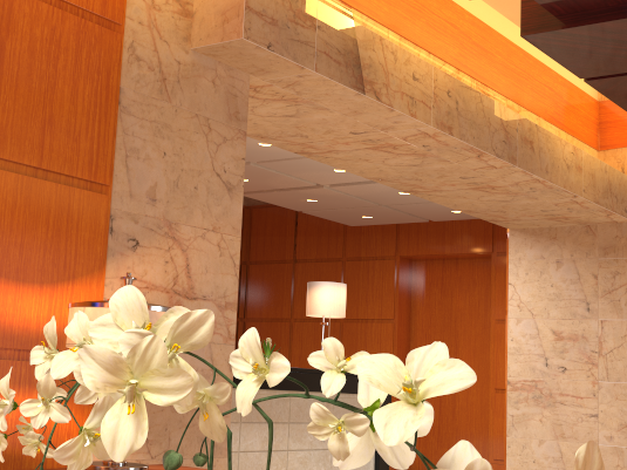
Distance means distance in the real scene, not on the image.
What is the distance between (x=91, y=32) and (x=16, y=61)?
50 cm

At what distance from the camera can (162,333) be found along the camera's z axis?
1244 mm

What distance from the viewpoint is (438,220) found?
39.2 ft

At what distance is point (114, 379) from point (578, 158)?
8449mm

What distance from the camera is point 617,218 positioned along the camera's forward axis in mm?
10115

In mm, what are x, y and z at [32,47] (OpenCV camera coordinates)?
(-1249, -833, 4531)

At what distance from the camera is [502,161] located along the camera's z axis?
7.86 metres

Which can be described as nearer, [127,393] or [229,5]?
[127,393]

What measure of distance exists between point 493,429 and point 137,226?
802cm

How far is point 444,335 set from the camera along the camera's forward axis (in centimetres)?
1313

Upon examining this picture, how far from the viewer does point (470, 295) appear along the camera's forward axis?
1301 centimetres

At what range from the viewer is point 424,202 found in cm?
1080

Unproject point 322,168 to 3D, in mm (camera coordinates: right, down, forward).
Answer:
(82, -601, 9339)

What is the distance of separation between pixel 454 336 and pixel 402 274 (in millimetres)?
1008

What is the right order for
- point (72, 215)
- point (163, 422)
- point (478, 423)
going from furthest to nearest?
point (478, 423), point (163, 422), point (72, 215)

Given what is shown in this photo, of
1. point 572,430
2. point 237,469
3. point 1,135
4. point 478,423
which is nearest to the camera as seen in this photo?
point 1,135

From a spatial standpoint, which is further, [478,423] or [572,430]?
[478,423]

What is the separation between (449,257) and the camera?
1310 centimetres

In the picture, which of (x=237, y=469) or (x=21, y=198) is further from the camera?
(x=237, y=469)

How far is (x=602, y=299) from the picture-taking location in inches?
407

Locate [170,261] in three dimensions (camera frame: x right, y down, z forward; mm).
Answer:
(-732, 138, 5284)

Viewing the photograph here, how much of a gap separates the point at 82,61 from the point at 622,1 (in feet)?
11.1

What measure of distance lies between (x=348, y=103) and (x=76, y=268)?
93.6 inches
